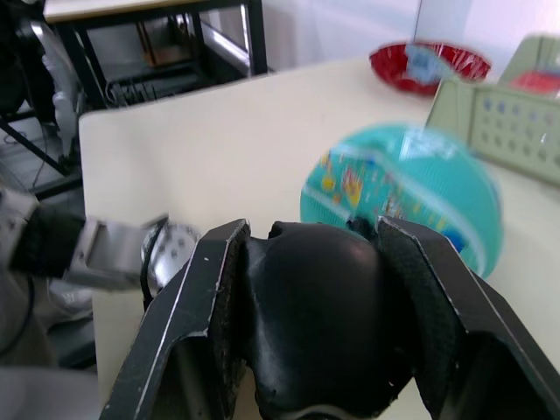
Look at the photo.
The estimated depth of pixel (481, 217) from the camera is 24.1 centimetres.
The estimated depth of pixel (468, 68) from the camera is 67.3 centimetres.
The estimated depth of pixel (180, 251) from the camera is 29.7 centimetres.
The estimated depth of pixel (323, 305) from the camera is 6.6 centimetres.
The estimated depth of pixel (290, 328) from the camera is 6.5 centimetres.
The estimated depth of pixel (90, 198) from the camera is 48.8 centimetres.
